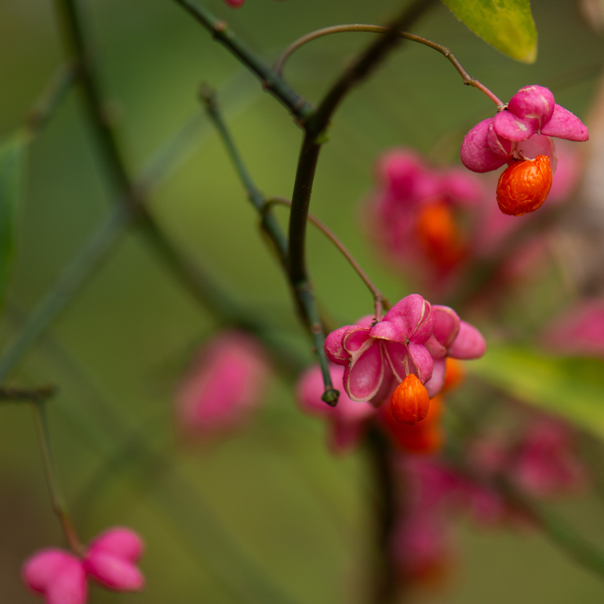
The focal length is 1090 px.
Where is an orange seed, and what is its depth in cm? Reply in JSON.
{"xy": [524, 186], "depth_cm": 9.4}
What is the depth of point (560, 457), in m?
0.19
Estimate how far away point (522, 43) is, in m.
0.09
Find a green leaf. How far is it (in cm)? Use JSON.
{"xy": [596, 400], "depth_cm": 15.4}
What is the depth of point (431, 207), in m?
0.15
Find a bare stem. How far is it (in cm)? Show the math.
Position in the image: (274, 241)
Endpoints: (205, 85), (337, 400)
Size in the image = √((337 − 205)² + (400 − 85)²) = 342 px
Real size ≈ 3.4 cm
Distance from the camera = focal length × real size ÷ size in the image = 1090 × 3.4 ÷ 342 = 10.8 cm
